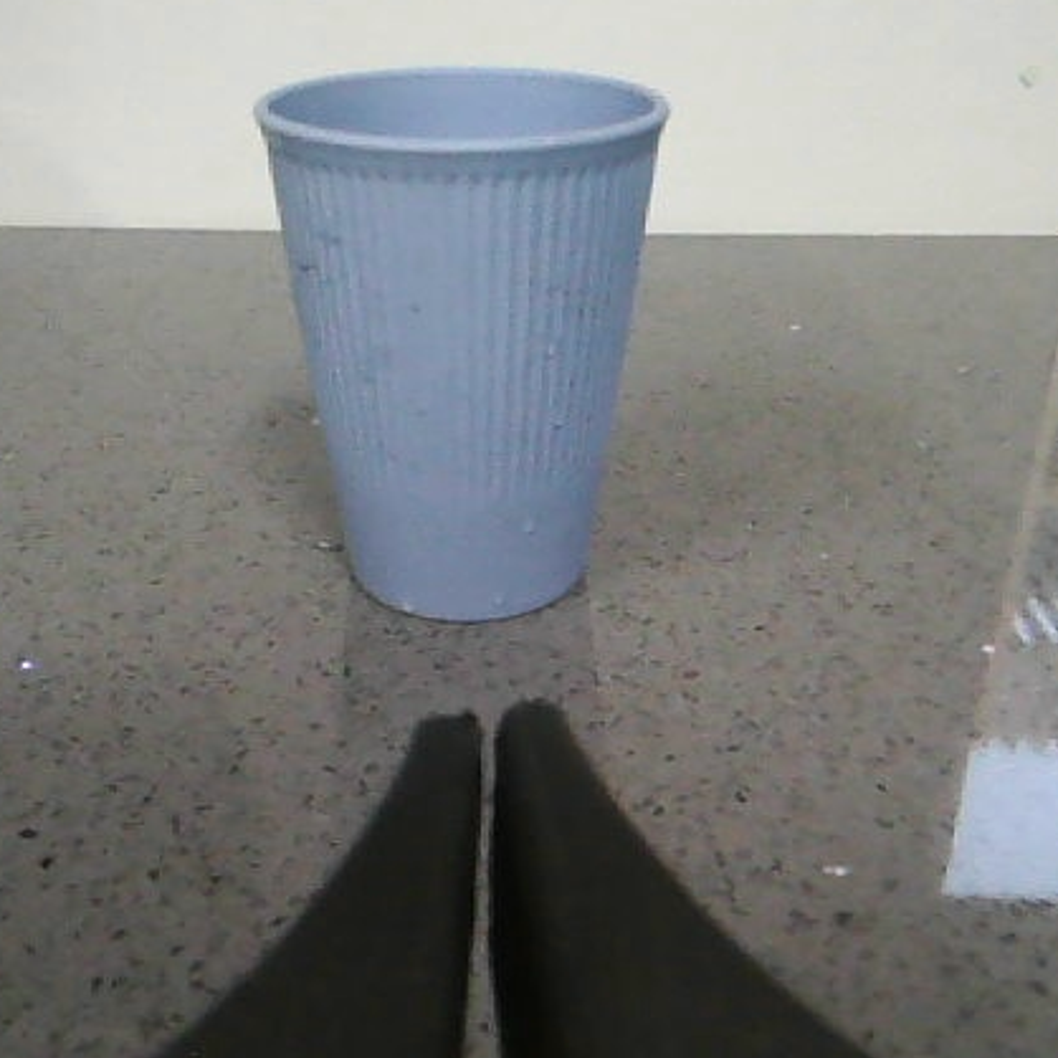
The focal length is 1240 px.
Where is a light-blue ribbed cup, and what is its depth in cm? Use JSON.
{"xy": [464, 206], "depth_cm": 21.9}
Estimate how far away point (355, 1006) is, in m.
0.066
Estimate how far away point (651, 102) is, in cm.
25.2
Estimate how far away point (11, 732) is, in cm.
23.8
